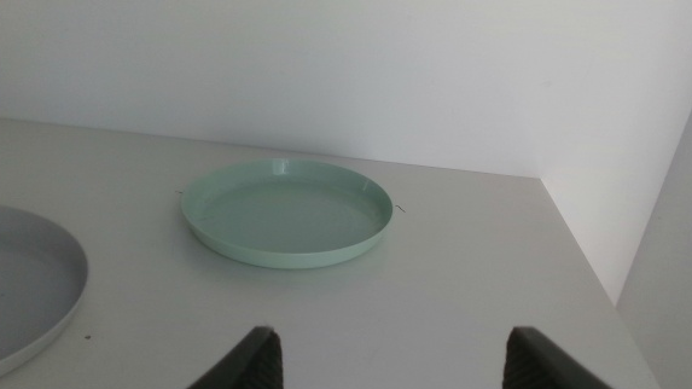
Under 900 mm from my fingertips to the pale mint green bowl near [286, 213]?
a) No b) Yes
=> b) Yes
